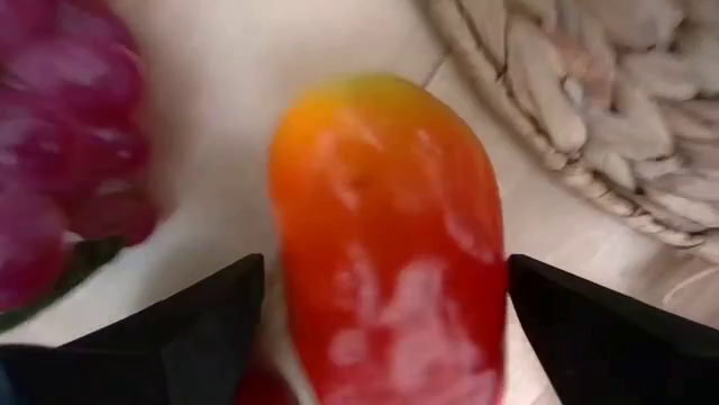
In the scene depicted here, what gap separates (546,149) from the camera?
11.5cm

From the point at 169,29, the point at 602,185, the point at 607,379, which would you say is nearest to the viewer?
the point at 607,379

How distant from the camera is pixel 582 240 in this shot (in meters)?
0.137

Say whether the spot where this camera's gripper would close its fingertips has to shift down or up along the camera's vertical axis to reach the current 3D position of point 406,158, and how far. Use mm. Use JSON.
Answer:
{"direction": "up", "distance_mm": 29}

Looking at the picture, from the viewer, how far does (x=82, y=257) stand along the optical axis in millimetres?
86

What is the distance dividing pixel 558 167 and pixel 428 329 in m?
0.070

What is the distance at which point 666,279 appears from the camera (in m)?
0.142

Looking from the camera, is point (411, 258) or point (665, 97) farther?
point (665, 97)

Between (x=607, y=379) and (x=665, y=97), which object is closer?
(x=607, y=379)

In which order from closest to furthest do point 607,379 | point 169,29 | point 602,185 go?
point 607,379, point 169,29, point 602,185

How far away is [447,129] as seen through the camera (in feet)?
0.290

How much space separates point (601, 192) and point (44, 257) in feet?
0.501

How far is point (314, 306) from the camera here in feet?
0.294

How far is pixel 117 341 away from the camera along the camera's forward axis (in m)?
0.057

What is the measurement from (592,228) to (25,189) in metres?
0.166

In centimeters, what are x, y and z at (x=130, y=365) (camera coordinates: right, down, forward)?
(-3.2, 2.2, 5.1)

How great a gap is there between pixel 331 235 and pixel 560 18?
0.085m

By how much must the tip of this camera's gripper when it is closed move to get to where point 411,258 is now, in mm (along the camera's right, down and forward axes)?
(3, -6, -23)

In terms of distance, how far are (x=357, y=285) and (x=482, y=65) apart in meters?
0.072

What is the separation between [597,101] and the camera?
107mm

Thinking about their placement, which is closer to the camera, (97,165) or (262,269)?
(97,165)

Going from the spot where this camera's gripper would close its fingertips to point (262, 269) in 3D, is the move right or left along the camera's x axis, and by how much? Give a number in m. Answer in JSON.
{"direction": "left", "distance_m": 0.037}

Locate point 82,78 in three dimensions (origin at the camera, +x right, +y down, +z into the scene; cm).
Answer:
(-5.7, -2.6, 7.5)

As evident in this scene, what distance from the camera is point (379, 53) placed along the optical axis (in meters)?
0.108

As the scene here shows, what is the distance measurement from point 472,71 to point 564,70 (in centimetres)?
2.6

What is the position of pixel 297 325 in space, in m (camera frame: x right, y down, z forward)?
(-0.015, 0.031, 0.094)

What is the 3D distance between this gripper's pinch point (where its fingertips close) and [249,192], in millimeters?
50
